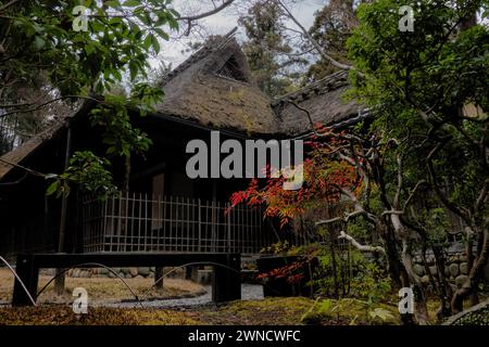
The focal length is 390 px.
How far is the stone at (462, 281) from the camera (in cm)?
575.4
